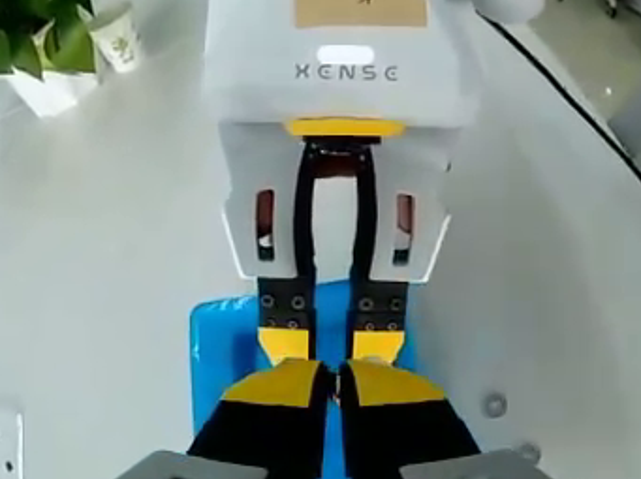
Question: What distance separates the spot at pixel (328,359) from the camera?
Answer: 10 in.

Question: What distance separates the container at (213,339) from the camera?
Answer: 9 in.

Question: What distance separates the spot at pixel (136,59) from the camera?
Answer: 18 in.

